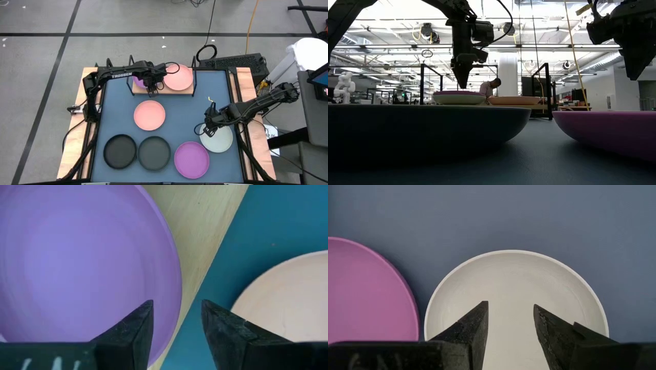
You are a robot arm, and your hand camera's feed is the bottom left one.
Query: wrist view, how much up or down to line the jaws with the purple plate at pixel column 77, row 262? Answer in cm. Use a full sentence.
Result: Measured in the wrist cam image, the purple plate at pixel column 77, row 262's vertical distance from the end effector's aim line is 1.6 cm up.
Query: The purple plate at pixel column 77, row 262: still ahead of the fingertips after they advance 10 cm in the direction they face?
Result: nope
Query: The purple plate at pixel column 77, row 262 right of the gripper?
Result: nope
